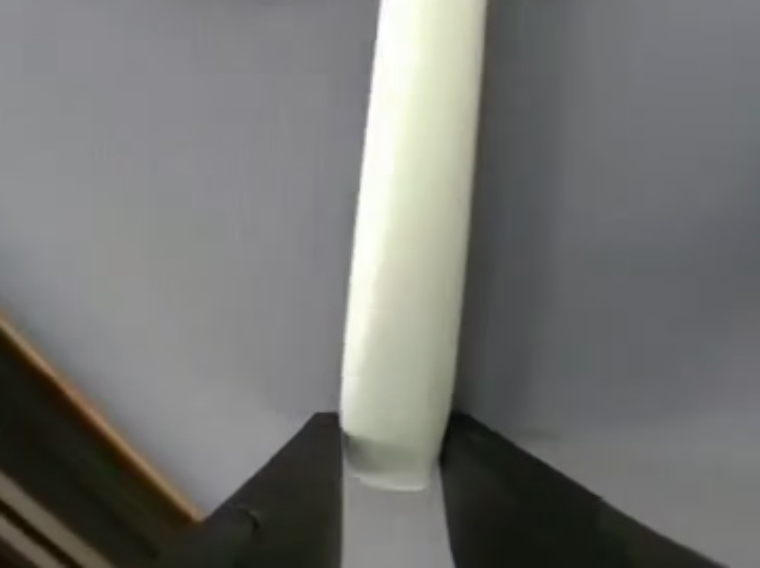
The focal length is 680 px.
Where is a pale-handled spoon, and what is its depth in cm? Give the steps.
Location: (411, 215)
Opposite edges: (357, 207), (470, 217)
Size in the image = sqrt((470 - 357)^2 + (217 - 207)^2) = 113 px
True size ≈ 1.3 cm
Distance = focal length * true size / size in the image = 680 * 1.3 / 113 = 7.8 cm
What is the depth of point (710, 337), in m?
0.088
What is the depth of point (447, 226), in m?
0.077
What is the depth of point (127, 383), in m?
0.127
